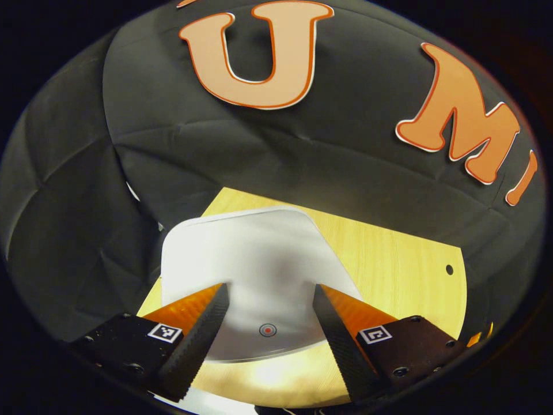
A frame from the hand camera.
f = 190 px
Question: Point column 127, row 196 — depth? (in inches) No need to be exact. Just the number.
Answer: 21

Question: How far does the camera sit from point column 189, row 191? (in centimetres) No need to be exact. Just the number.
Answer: 60

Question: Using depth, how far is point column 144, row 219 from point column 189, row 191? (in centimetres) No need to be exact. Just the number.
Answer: 28

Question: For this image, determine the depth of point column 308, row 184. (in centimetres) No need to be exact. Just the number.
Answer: 47

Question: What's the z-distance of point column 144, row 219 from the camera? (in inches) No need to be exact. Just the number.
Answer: 25

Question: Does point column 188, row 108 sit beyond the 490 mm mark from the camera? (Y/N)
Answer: N.

